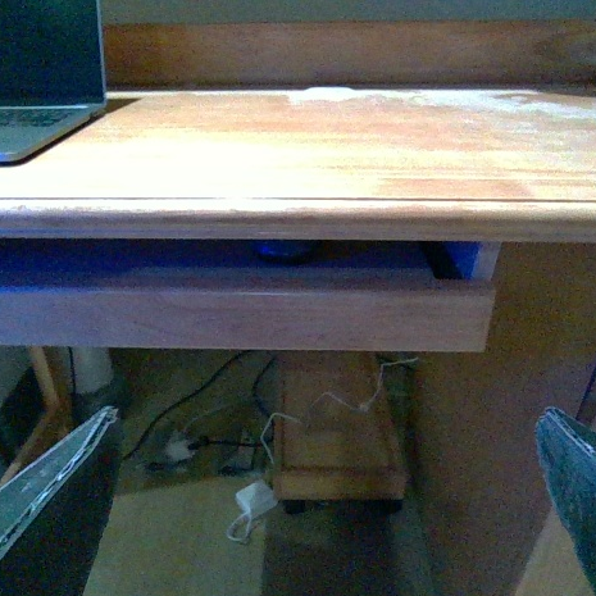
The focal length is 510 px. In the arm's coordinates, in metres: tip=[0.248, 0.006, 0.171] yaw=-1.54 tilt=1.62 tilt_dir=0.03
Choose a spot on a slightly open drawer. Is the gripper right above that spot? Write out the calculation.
Slightly open drawer: at (181, 318)
Spot straight below the gripper: (322, 542)
Error right in the picture ≈ -0.082 m
Error up in the picture ≈ 0.235 m
Picture right, in the arm's axes = (cos(yaw), sin(yaw)) = (cos(-1.54), sin(-1.54)) = (0.031, -1.000)
Picture up, in the arm's axes = (-sin(yaw), cos(yaw)) = (1.000, 0.031)
Move = error right · picture right + error up · picture up = -0.082 · (0.031, -1.000) + 0.235 · (1.000, 0.031) = (0.232, 0.089) m
Target = tip + move = (0.248, 0.006) + (0.232, 0.089) = (0.480, 0.095) m
Length of the move = √(0.232² + 0.089²) = 0.248 m
Lined up (within 0.02 m)? 0.248 ≥ 0.02, so no
